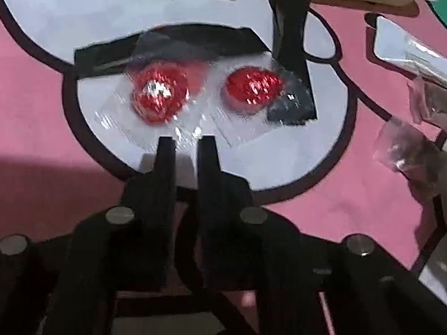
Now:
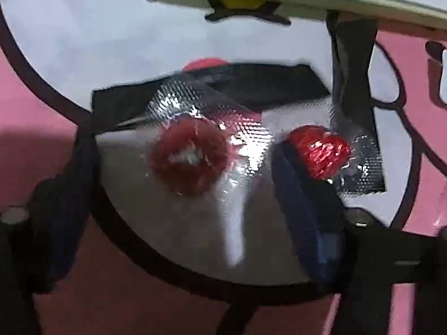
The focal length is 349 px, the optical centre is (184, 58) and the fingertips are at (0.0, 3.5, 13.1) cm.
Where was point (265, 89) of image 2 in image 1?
[213, 45]
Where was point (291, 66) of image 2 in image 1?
[236, 29]
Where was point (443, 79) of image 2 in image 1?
[378, 40]
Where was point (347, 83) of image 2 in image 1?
[283, 40]
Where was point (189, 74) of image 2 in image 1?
[149, 34]
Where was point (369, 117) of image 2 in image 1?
[303, 66]
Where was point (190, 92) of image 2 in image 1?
[151, 48]
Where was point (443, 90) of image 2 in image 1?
[378, 48]
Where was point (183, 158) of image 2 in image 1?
[146, 94]
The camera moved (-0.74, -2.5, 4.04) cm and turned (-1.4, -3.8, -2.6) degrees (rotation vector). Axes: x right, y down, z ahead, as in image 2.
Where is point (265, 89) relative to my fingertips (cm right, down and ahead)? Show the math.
Same point in image 1: (213, 45)
Lens distortion: small
With the camera's turn undone = (213, 45) rotated by (1.4, 3.8, 2.6) degrees = (237, 38)
Shift in y = 38 - 89 = -51 px
Pixels from centre = 38 - 58 = -20 px
Depth = (focal length * move down - pixels from centre * move ahead) / shift = (349 * (-2.5) - (-20) * 4.04) / (-51) = (-872.5 - (-80.8)) / (-51) = -791.7 / (-51) = 15.5 cm
Right of the camera = (x - centre x) * depth / focal length = (265 - 184) * 15.5 / 349 = 3.6 cm
Down from the camera = (y - centre y) * depth / focal length = (89 - 58) * 15.5 / 349 = 1.4 cm
Offset = (right, down, depth) - fingertips = (3.6, 1.4, 15.5) - (0.0, 3.5, 13.1) = (3.6, -2.1, 2.4) cm
Would closing now pinch that exact spot? no
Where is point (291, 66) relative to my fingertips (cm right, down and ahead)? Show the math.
Same point in image 1: (236, 29)
Lens distortion: small
With the camera's turn undone = (236, 29) rotated by (1.4, 3.8, 2.6) degrees = (262, 23)
Shift in y = 23 - 66 = -43 px
Pixels from centre = 23 - 58 = -35 px
Depth = (focal length * move down - pixels from centre * move ahead) / shift = (349 * (-2.5) - (-35) * 4.04) / (-43) = (-872.5 - (-141.4)) / (-43) = -731.1 / (-43) = 17.0 cm
Right of the camera: about 5.4 cm
Down from the camera: about 0.4 cm
Offset = (right, down, depth) - fingertips = (5.4, 0.4, 17.0) - (0.0, 3.5, 13.1) = (5.4, -3.1, 3.9) cm
Would closing now pinch that exact spot? no
